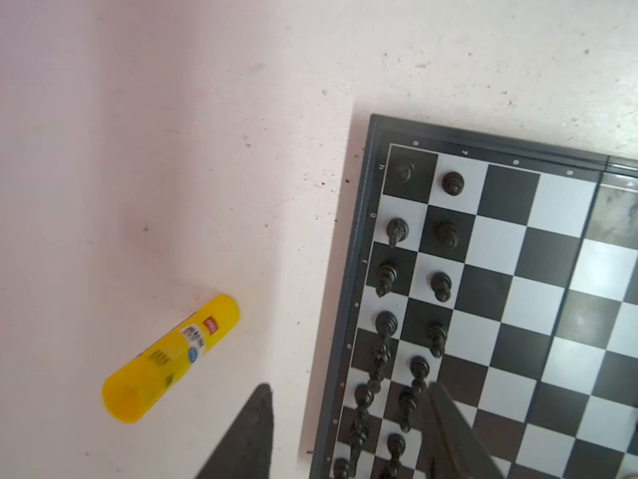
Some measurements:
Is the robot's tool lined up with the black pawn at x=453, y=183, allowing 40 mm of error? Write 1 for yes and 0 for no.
0

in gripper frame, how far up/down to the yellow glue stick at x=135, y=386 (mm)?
Shift 65 mm down.

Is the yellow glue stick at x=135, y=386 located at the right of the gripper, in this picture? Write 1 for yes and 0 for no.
0

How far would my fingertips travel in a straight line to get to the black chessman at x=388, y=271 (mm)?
roughly 118 mm

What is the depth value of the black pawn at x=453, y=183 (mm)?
Somewhere near 193 mm.

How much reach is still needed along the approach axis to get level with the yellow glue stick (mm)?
Roughly 59 mm.

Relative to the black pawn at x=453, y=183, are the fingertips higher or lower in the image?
In the image, the fingertips appear lower than the black pawn at x=453, y=183.

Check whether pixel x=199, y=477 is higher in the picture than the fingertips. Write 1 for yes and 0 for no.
0.

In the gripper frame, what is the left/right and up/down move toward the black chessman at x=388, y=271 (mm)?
Move 28 mm right and 36 mm down.

